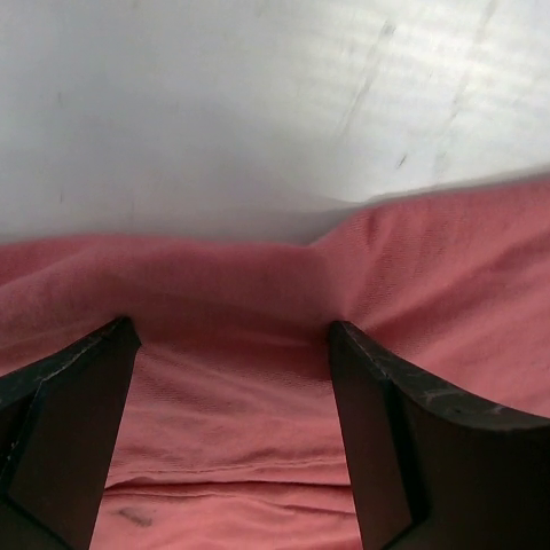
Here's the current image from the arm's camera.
(1) In a straight line, how far is the fabric at (489, 287) from the fingertips?
1. 8cm 2. 5cm
Solution: 1.
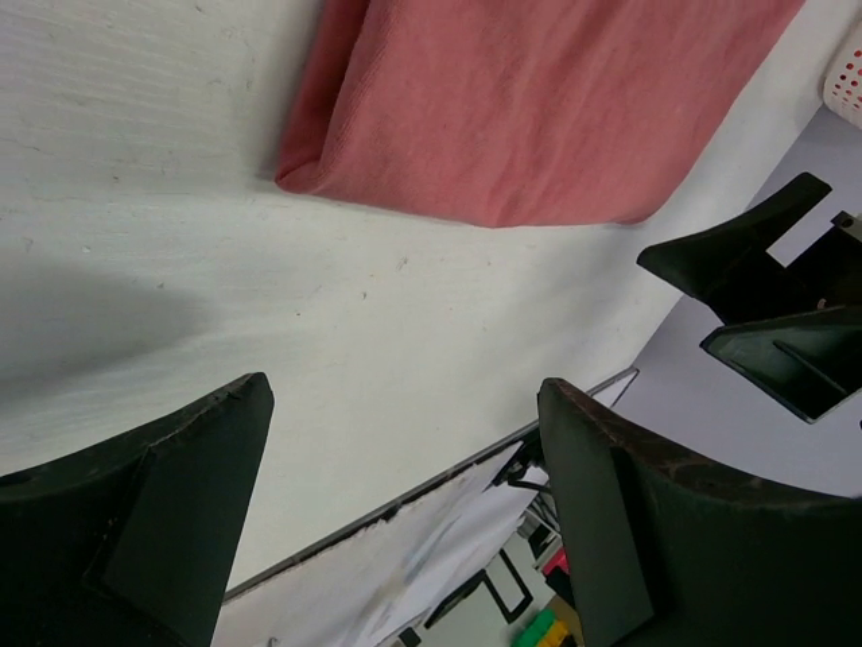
(2) In a straight line, how far is the fabric at (492, 113) from the fingertips?
1. 14cm 2. 9cm
Solution: 2.
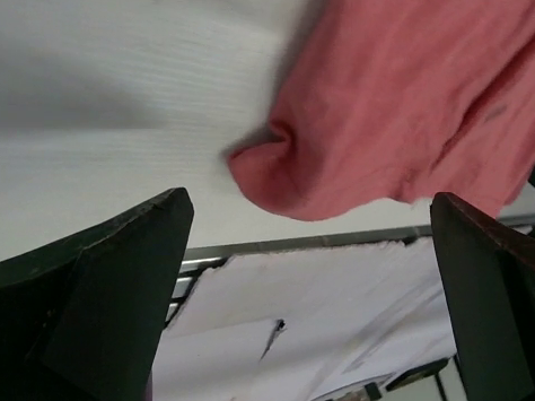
(3) In a straight line, how far is the fabric at (497, 2) from the fingertips?
1. 4cm 2. 6cm 3. 8cm 4. 12cm
Solution: 4.
